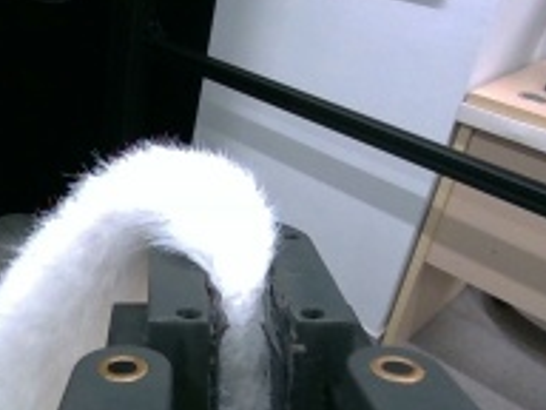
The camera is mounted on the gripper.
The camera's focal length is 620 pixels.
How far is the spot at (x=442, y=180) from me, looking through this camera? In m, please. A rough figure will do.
It's 1.4 m away.

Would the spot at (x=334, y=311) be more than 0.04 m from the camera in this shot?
yep

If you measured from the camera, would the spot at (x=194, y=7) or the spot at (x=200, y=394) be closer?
the spot at (x=200, y=394)

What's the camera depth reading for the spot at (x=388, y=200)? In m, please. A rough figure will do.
About 1.5 m.

